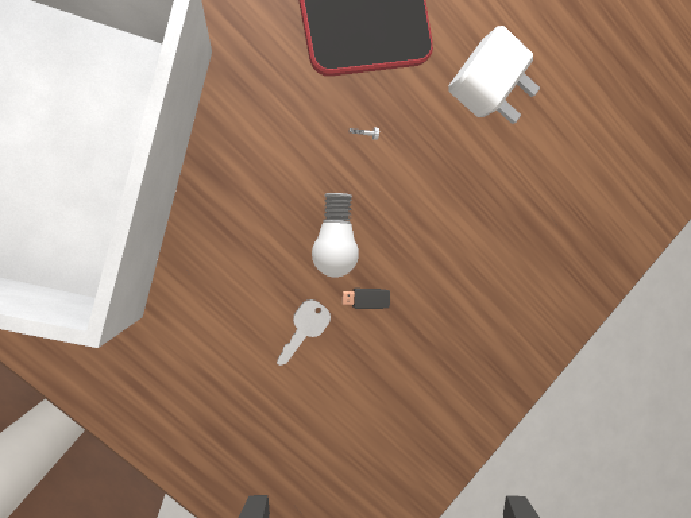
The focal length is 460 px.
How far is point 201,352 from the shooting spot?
270 millimetres

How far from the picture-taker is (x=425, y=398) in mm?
300

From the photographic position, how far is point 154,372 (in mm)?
265

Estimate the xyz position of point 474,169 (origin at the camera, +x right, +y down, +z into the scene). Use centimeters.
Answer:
(8.4, -5.9, 30.1)

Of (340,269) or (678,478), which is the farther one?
(678,478)

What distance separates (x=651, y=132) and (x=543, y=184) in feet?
0.308

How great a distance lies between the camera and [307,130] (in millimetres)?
278

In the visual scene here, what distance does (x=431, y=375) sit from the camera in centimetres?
30.0

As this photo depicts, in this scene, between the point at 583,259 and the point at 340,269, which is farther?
the point at 583,259

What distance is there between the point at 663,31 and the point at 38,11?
399 millimetres

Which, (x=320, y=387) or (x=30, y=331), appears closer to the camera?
(x=30, y=331)

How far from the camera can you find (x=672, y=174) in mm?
332

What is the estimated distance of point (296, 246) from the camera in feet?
0.916

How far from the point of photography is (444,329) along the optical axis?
11.84 inches

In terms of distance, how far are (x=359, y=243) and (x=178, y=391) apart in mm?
139

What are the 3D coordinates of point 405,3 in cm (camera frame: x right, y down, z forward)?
(3.6, -15.5, 27.9)

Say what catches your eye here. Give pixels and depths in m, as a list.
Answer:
- plug (367, 298): 0.283 m
- key (305, 327): 0.279 m
- bin (85, 153): 0.251 m
- charger (494, 76): 0.274 m
- bulb (336, 238): 0.260 m
- bolt (366, 132): 0.281 m

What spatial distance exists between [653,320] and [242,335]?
156.8cm
